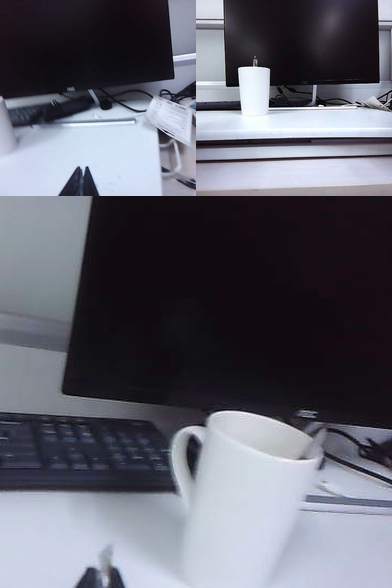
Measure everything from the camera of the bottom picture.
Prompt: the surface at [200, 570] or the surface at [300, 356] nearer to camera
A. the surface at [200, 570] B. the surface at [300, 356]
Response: A. the surface at [200, 570]

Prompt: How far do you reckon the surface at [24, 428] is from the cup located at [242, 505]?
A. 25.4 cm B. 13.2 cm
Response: A. 25.4 cm

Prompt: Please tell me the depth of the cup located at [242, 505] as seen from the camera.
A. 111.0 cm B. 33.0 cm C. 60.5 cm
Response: B. 33.0 cm

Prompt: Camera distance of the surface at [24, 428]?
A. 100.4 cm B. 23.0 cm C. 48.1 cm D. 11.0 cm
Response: C. 48.1 cm

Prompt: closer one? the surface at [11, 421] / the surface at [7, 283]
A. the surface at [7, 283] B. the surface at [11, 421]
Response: B. the surface at [11, 421]

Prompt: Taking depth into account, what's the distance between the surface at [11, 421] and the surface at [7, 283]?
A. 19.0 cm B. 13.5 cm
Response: A. 19.0 cm

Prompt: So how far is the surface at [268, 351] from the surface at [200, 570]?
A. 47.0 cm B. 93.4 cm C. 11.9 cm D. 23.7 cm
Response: D. 23.7 cm

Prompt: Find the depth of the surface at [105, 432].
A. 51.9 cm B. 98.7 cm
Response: A. 51.9 cm

